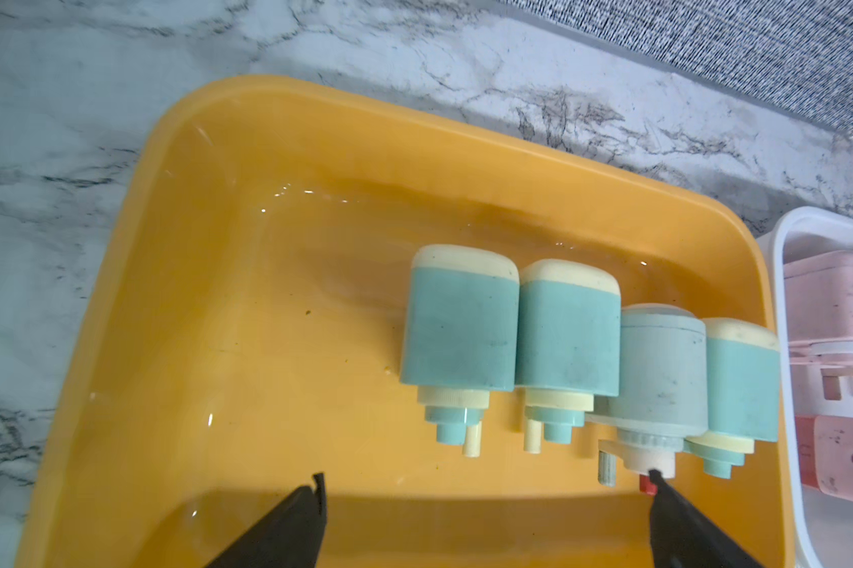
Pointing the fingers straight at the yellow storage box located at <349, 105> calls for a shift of 6.4 centimetres left and 9.7 centimetres up.
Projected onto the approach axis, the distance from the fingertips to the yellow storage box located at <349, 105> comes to 13.2 centimetres.
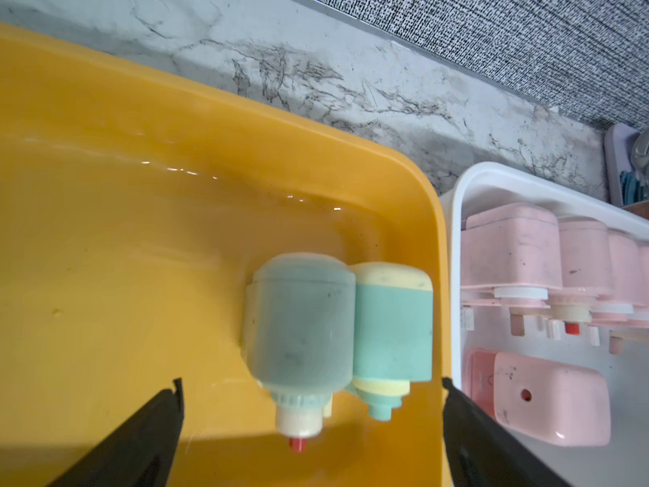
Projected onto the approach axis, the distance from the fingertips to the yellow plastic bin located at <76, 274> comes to 8.3 centimetres.
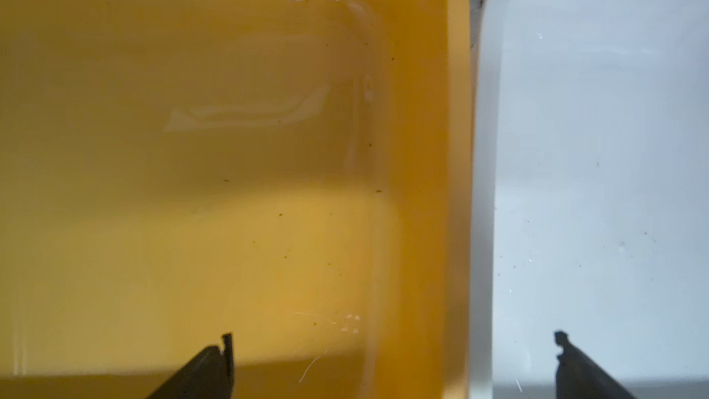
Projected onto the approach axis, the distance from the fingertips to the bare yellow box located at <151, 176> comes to 7.9 centimetres.
